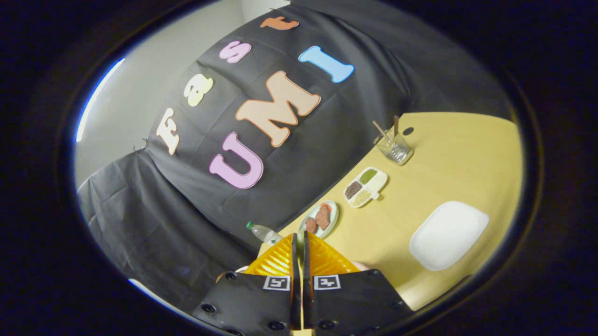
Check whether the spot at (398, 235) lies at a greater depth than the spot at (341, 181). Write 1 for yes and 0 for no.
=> 0
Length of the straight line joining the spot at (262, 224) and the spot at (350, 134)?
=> I'd say 33 inches.
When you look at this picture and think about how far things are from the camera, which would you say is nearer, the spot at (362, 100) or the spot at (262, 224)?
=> The spot at (362, 100) is closer to the camera.
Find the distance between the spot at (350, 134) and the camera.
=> Looks like 30 inches.
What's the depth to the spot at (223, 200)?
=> It's about 35 inches away.
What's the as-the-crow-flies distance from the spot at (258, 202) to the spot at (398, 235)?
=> About 31 inches, straight-line.
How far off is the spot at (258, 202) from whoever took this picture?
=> 35 inches from the camera.
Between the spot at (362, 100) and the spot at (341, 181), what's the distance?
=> Roughly 20 inches in a straight line.
